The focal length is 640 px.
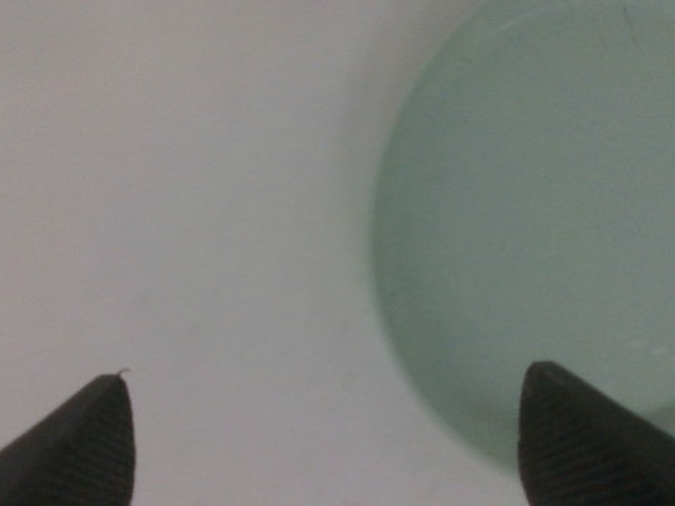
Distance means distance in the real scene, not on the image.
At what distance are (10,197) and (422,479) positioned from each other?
0.170 metres

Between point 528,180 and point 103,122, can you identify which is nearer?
point 103,122

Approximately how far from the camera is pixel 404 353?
223 mm

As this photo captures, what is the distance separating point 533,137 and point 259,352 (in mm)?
119

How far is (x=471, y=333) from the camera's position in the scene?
228mm

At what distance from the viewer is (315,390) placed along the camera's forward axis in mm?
221

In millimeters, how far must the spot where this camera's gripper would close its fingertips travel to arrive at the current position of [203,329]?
99

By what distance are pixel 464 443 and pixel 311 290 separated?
0.268 ft

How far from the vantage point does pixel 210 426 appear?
21.4cm

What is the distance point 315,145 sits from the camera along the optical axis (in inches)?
8.25

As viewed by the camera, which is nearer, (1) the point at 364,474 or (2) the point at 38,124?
(2) the point at 38,124

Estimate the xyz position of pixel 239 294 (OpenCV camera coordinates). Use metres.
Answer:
(-0.032, 0.014, 0.210)

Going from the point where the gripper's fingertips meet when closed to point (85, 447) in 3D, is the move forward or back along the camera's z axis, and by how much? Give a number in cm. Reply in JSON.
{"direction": "back", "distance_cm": 2.5}

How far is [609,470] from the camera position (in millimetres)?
89

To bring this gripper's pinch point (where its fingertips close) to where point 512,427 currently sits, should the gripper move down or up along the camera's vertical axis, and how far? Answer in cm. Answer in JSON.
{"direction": "down", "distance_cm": 3.2}

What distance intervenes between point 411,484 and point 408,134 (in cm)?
12.5

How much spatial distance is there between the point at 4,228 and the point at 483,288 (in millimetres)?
159

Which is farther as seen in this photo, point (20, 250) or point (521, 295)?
point (521, 295)

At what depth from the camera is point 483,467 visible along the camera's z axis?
0.239 m

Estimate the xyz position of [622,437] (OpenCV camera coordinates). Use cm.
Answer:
(3.9, 2.5, 9.0)

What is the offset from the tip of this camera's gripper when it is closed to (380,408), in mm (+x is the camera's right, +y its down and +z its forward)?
(17, 24, 108)

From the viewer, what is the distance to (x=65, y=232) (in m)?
0.196

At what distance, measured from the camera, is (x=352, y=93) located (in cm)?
21.0

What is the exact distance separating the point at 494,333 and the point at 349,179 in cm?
7.6

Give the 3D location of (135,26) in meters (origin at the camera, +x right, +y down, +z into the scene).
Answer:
(-0.062, -0.070, 0.193)
